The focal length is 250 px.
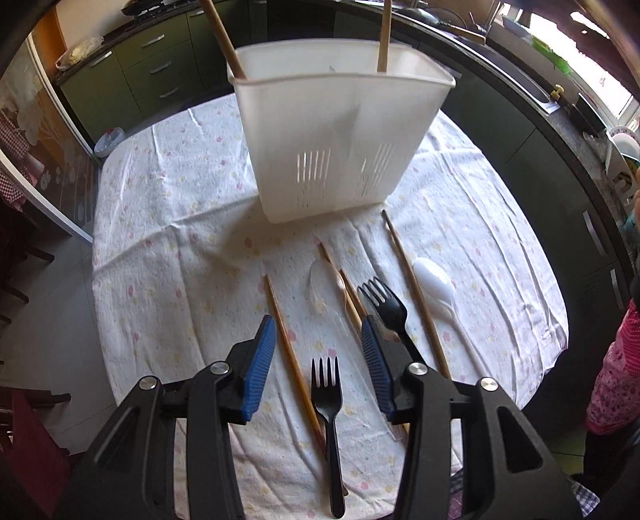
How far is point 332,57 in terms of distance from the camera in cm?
13.2

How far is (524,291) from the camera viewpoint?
238mm

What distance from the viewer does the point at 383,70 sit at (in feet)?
0.475

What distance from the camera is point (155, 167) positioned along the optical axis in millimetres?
263

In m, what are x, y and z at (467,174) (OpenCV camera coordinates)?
(0.217, -0.127, 0.294)

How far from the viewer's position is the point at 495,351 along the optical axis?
0.687 ft

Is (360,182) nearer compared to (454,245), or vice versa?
(360,182)

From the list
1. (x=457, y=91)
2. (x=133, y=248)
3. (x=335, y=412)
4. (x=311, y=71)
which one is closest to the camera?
(x=311, y=71)

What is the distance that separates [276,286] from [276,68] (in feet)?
0.592

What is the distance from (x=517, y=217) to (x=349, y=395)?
1.123 ft

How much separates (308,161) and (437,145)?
0.259 meters

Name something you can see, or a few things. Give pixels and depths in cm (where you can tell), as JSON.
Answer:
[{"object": "white utensil basket", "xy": [340, 132], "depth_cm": 14.3}, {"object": "clear spoon", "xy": [324, 288]}, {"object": "white spoon", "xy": [435, 284], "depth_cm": 22.6}, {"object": "floral tablecloth", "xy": [168, 223], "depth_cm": 23.4}]

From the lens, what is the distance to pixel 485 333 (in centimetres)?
21.7

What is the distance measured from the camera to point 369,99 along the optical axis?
0.120m

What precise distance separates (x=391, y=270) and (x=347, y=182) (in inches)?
3.72

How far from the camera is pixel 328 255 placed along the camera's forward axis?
0.233 meters

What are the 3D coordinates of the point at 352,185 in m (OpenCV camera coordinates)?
(0.030, -0.068, 0.209)

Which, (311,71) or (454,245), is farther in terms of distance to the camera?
(454,245)
